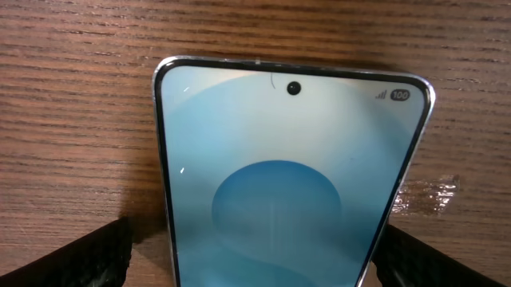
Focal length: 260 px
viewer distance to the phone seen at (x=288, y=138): 69 mm.
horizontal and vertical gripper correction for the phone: 10 mm right and 43 mm up.
